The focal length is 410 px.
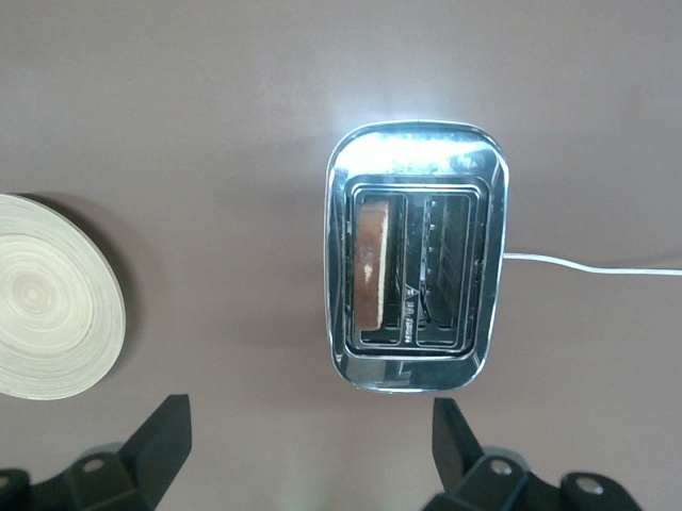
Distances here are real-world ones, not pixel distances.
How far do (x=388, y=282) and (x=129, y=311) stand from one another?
0.423m

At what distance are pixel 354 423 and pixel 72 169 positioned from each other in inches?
21.00

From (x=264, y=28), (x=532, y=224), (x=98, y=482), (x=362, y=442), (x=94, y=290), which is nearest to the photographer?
(x=98, y=482)

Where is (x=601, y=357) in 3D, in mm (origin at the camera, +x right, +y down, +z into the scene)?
(360, 140, 571)

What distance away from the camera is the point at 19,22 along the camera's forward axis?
0.496 m

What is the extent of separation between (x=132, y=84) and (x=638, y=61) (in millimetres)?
600

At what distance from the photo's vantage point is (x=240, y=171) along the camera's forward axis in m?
0.529

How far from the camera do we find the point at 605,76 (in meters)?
0.472

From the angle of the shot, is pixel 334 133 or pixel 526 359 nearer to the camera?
pixel 334 133

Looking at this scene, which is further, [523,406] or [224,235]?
[523,406]

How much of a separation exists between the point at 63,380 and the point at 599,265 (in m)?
0.773

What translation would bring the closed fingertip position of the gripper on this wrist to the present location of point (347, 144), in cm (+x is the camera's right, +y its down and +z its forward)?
(1.4, -15.3, 17.6)

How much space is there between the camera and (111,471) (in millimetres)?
105

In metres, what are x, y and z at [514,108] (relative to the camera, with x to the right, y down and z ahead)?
(0.203, -0.178, 0.488)

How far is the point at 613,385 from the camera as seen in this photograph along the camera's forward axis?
58.3cm

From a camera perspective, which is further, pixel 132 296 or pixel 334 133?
pixel 132 296

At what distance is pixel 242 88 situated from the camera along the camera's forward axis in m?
0.501

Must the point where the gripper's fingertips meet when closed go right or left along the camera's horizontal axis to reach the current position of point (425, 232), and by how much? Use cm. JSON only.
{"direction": "right", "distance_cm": 8.2}

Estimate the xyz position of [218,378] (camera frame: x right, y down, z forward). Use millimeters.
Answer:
(-188, 183, 618)

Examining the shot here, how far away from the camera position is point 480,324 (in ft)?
1.232

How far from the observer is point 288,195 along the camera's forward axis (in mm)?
534

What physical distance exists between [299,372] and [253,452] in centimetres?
17.0

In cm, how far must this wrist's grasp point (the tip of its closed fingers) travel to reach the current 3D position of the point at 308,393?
47.7

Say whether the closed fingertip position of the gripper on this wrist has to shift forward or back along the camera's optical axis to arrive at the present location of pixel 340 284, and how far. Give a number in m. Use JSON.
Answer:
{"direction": "forward", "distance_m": 0.207}

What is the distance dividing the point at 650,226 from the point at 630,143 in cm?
11.0

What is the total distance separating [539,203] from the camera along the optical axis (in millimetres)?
518

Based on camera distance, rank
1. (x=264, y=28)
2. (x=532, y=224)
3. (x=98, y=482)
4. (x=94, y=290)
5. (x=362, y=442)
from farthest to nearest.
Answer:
(x=362, y=442) > (x=94, y=290) > (x=532, y=224) > (x=264, y=28) > (x=98, y=482)
